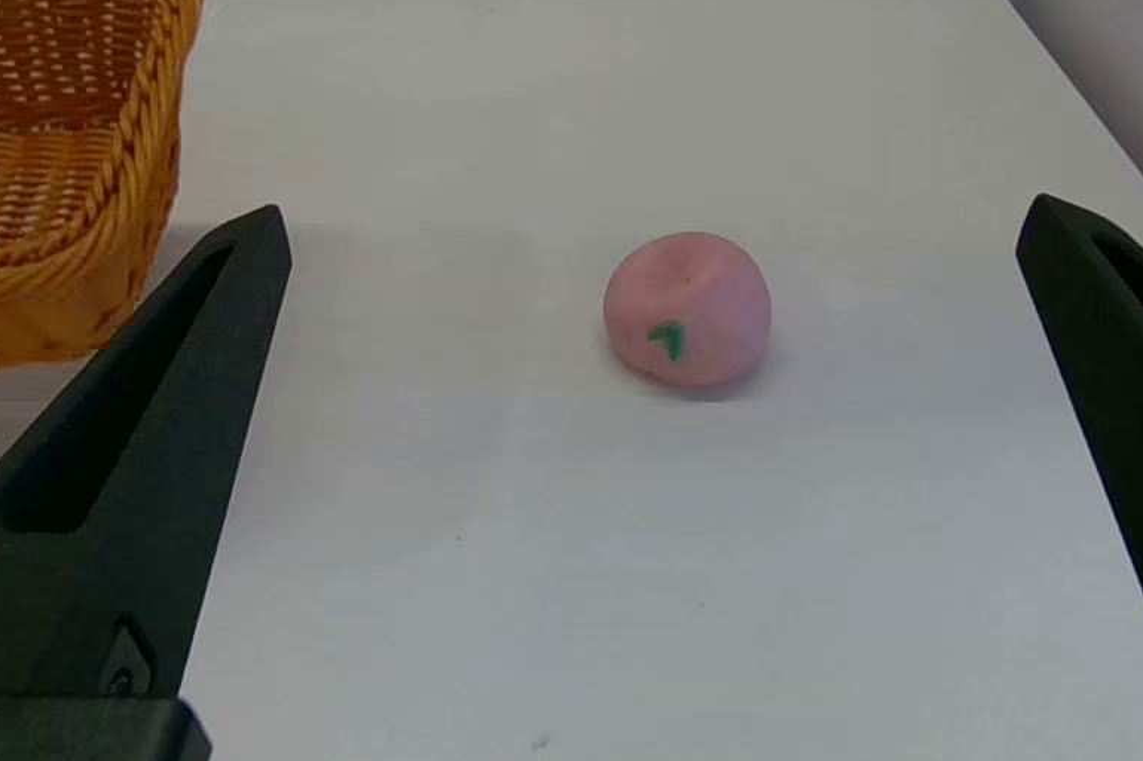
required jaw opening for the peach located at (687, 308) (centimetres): 6.3
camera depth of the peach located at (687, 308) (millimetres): 347
